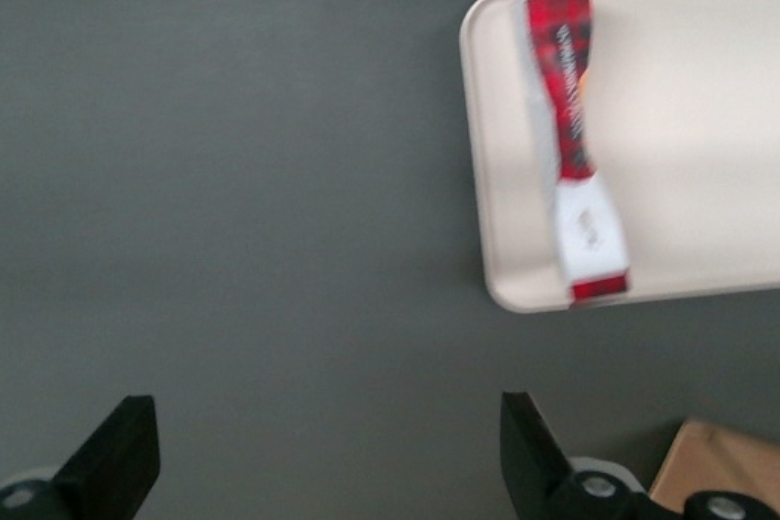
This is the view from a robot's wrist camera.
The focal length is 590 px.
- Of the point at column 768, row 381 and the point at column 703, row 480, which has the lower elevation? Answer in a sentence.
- Of the point at column 768, row 381 and the point at column 703, row 480, the point at column 768, row 381 is lower.
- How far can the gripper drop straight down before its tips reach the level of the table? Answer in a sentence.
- The tool tip's height over the table is 352 mm.
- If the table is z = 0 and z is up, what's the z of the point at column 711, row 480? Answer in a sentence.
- Measured up from the table, the point at column 711, row 480 is at 64 mm.
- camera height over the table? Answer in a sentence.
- The camera is 497 mm above the table.
